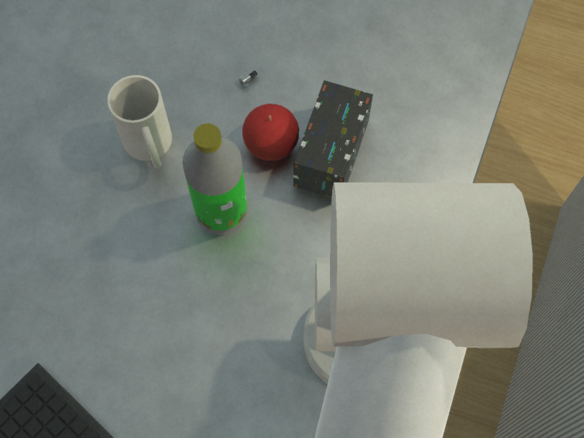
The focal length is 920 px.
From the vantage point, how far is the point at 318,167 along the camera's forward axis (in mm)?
1146

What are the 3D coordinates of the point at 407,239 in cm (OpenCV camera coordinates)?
(6.5, 1.2, 52.0)

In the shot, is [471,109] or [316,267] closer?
[316,267]

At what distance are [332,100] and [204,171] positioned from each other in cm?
23.1

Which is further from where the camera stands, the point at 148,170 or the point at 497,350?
the point at 497,350

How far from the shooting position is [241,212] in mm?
1163

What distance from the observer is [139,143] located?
3.877 ft

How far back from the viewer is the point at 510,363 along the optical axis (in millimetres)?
1850

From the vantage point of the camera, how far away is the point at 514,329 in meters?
0.53

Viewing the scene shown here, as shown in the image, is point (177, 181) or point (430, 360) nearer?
point (430, 360)

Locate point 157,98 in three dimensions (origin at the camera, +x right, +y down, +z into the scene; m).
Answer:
(-0.173, -0.155, 1.180)

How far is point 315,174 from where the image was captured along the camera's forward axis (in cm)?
115.9

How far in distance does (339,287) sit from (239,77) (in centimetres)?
78.6

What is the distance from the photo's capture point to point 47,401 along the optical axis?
1.10 metres

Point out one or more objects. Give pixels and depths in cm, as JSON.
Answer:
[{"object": "bottle", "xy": [215, 180], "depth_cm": 104.5}, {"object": "bolt", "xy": [247, 78], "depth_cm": 126.4}]

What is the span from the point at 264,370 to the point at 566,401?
1.502ft

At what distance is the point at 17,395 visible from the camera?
1.10 metres

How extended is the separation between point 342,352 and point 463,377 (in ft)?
4.38
